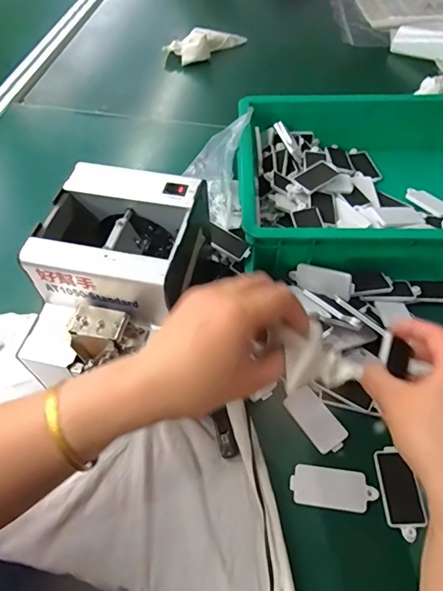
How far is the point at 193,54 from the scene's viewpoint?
2.472ft

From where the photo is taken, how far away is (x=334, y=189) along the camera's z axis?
21.11 inches

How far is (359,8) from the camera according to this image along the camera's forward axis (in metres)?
0.84

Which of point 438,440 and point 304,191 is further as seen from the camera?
point 304,191

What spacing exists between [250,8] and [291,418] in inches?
49.12

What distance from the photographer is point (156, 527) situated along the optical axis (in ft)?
1.17

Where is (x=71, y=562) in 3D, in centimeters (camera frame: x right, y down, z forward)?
(-12.2, 21.6, 34.4)

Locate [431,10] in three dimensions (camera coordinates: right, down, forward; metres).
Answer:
(0.417, -0.566, 0.844)

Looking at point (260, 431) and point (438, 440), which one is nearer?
point (438, 440)

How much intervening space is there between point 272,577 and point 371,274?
0.31m

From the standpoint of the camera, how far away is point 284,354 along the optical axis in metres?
0.30

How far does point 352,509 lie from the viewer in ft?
1.17

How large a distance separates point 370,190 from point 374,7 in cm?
53.9

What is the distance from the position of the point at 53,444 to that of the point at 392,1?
1006 mm

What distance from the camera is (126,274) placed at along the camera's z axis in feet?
1.10

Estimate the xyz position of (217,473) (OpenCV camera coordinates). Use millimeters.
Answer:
(-3, 158, 378)

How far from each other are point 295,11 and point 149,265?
124.5 centimetres

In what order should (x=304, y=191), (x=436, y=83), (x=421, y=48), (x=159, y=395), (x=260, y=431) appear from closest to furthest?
(x=159, y=395) → (x=260, y=431) → (x=304, y=191) → (x=436, y=83) → (x=421, y=48)

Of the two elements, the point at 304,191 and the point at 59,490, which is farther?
the point at 304,191

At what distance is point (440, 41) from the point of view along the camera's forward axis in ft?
2.31

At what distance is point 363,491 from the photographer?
0.36 meters

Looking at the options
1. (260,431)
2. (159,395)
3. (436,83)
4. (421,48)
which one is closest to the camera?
(159,395)

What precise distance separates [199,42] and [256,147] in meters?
0.34
